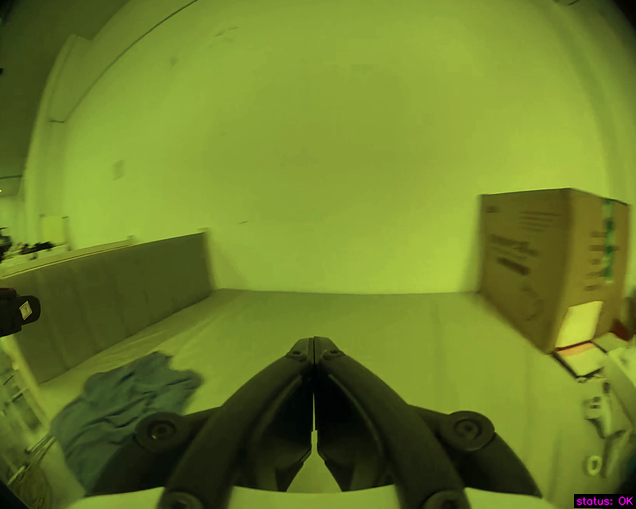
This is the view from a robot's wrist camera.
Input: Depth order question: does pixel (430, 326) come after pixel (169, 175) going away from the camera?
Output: No.
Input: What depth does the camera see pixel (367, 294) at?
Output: 1094 millimeters.
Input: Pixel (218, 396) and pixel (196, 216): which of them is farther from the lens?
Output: Pixel (196, 216).
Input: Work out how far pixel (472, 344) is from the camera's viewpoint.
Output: 550 millimeters.
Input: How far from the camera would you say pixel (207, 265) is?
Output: 1198 millimeters.
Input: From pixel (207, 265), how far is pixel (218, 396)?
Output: 921 millimeters.
